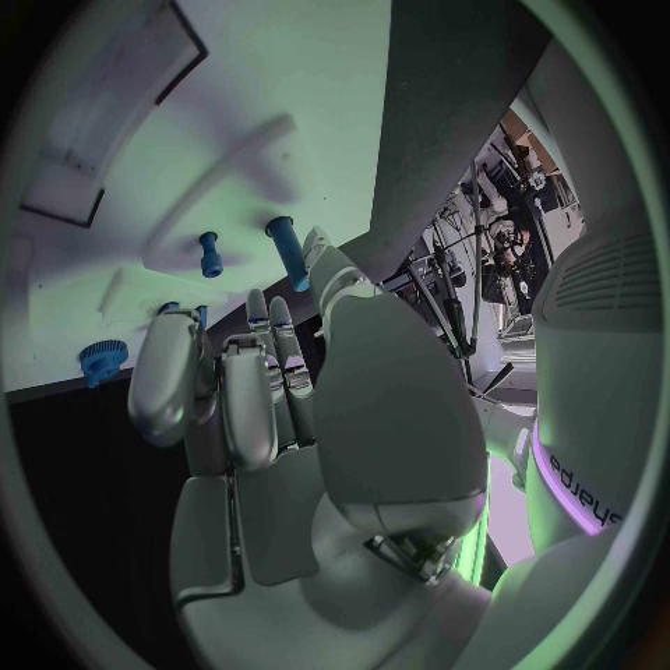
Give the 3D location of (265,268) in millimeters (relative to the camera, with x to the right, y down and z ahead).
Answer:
(-68, -55, 187)

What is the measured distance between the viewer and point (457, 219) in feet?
6.84

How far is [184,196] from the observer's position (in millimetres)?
67

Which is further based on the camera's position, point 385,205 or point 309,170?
point 385,205

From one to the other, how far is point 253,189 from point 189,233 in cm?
4.4

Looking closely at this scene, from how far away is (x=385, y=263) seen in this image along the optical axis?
424mm

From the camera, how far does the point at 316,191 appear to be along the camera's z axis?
11.9cm

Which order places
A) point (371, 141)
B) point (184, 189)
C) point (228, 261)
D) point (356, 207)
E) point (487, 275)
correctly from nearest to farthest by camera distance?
point (184, 189), point (371, 141), point (228, 261), point (356, 207), point (487, 275)

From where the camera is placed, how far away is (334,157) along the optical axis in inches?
3.82

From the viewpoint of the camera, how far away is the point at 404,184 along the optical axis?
0.519 feet

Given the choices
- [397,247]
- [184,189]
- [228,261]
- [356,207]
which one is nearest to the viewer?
[184,189]

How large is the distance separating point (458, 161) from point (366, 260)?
0.708 ft

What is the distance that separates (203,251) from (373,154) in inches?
5.14

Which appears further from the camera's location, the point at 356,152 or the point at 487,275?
the point at 487,275

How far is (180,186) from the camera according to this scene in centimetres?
6.2

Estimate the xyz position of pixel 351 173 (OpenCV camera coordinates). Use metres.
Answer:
(0.015, -0.094, 0.118)

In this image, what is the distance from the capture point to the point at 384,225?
233mm

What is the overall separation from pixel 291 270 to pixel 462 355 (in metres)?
0.71

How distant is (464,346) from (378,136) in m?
0.70

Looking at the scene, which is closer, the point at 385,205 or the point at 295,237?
the point at 295,237

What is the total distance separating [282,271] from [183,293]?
115mm

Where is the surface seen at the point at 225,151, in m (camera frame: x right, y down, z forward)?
(-0.048, -0.067, 0.062)

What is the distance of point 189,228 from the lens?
0.272ft
